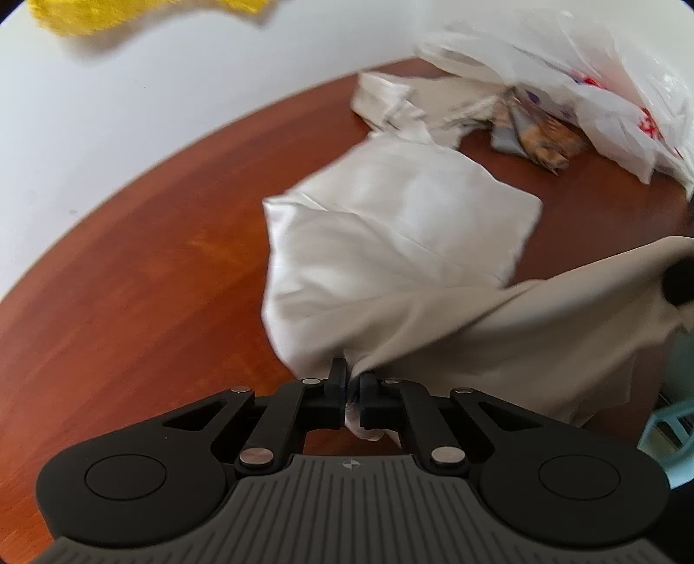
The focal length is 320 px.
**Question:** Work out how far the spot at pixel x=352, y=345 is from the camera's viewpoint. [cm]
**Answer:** 14.9 centimetres from the camera.

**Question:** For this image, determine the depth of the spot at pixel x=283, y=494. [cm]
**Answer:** Its depth is about 4.9 centimetres.

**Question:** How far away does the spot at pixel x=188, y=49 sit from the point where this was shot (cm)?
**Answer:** The depth is 40.9 centimetres.

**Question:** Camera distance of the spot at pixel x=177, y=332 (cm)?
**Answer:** I'd estimate 25.8 centimetres.

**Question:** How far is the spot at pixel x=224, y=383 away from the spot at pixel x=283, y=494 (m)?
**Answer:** ~0.199 metres

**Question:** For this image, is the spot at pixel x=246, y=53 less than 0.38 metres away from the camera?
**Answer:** No

